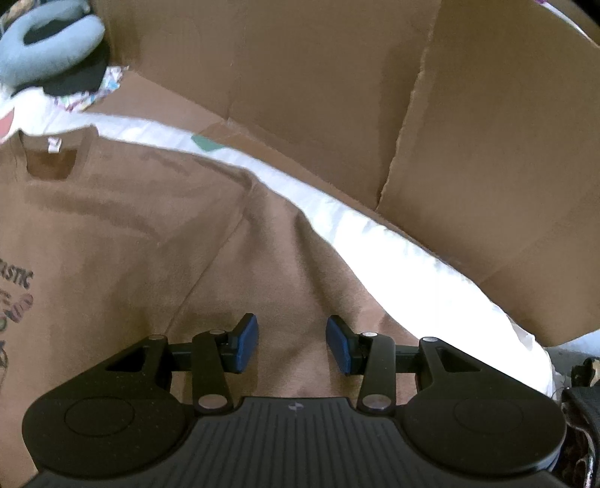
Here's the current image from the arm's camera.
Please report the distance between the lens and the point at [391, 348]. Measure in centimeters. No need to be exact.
8 cm

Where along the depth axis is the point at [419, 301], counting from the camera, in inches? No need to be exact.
7 in

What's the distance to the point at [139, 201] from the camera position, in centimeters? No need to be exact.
21 cm

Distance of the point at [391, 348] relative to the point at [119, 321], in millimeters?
171 mm

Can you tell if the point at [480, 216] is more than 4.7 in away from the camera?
Yes

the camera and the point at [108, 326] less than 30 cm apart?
Yes

